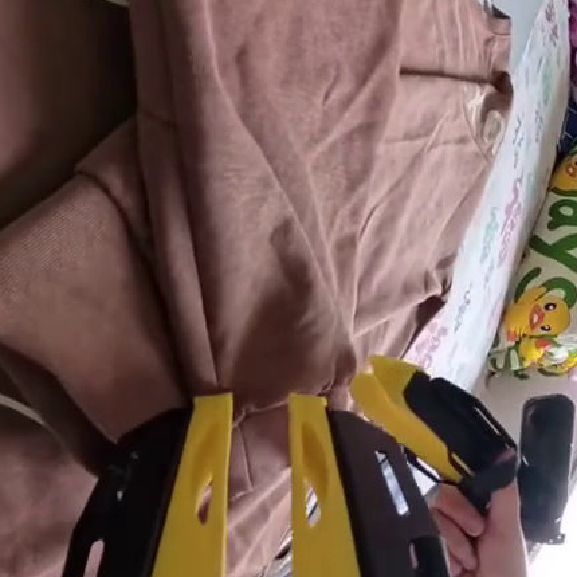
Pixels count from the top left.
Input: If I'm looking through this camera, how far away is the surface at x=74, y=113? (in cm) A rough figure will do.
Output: approx. 11 centimeters
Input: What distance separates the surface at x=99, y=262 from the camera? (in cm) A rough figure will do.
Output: approx. 12 centimeters
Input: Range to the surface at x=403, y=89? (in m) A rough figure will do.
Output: approx. 0.26 meters
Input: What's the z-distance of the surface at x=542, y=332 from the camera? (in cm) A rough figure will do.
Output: approx. 111 centimeters
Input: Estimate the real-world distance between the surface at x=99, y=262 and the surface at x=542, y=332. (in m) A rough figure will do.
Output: approx. 1.36 meters
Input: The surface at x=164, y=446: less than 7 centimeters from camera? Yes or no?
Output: no
